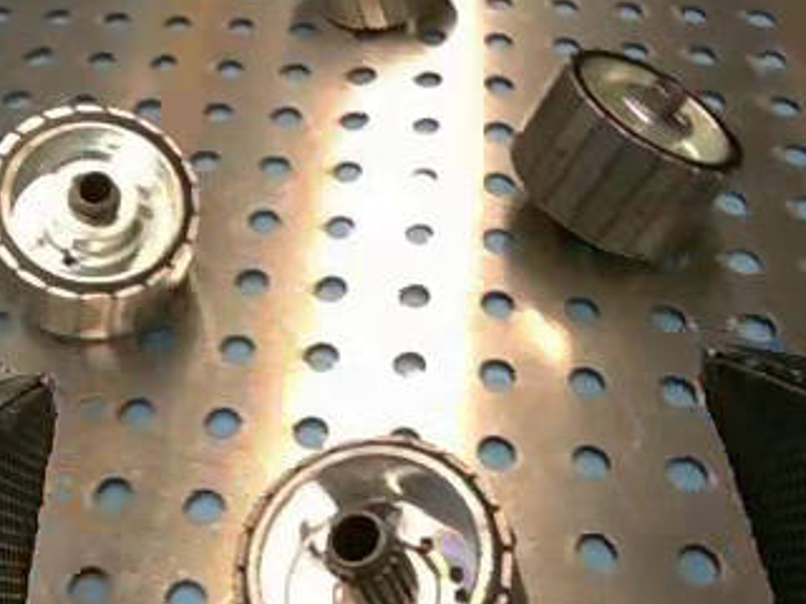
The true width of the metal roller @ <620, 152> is 0.04 m.
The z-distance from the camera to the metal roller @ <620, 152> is 0.18 m.
